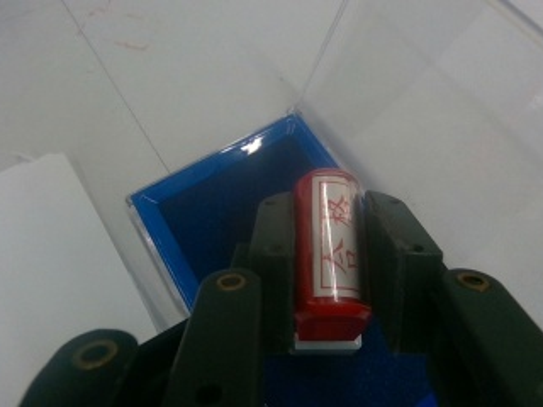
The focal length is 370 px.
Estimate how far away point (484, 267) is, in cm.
16.2
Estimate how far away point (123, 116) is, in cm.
18.8
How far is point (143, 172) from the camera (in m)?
0.175
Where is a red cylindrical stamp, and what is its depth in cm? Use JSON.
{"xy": [333, 311], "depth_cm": 8.2}
